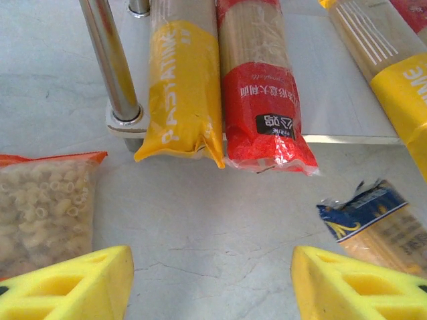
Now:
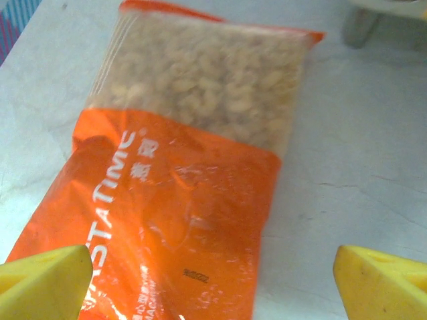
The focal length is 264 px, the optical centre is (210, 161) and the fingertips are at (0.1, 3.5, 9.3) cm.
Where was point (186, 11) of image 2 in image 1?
out of view
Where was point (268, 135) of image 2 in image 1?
[69, 254]
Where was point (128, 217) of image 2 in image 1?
out of view
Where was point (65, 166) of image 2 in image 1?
out of view
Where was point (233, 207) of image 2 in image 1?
out of view
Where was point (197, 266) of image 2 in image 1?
out of view
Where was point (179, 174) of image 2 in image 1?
out of view
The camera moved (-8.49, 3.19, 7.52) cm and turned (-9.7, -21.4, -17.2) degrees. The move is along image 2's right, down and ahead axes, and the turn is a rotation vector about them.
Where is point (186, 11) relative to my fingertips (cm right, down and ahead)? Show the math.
In image 1: out of view, so can't triangulate
Depth ~ 23.6 cm
Right of the camera ~ -2.2 cm
Down from the camera ~ -13.6 cm
Offset = (right, down, depth) - fingertips = (-2.2, -13.6, 23.6) - (0.1, 3.5, 9.3) = (-2.3, -17.1, 14.3) cm
Between the fingers? no
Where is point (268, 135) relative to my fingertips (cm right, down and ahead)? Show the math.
In image 1: (69, 254)
Lens distortion: small
Corrected for the turn = (69, 254) rotated by (9.7, 21.4, 17.2) degrees = (169, 173)
Shift in x = 169 - 268 = -99 px
Pixels from centre = 169 - 210 = -41 px
Depth = (focal length * move right - pixels from centre * move ahead) / shift = (264 * (-8.49) - (-41) * 7.52) / (-99) = (-2241.36 - (-308.32)) / (-99) = -1933.04 / (-99) = 19.5 cm
Right of the camera = (x - centre x) * depth / focal length = (268 - 210) * 19.5 / 264 = 4.3 cm
Down from the camera = (y - centre y) * depth / focal length = (135 - 161) * 19.5 / 264 = -1.9 cm
Offset = (right, down, depth) - fingertips = (4.3, -1.9, 19.5) - (0.1, 3.5, 9.3) = (4.2, -5.4, 10.2) cm
Between the fingers? no
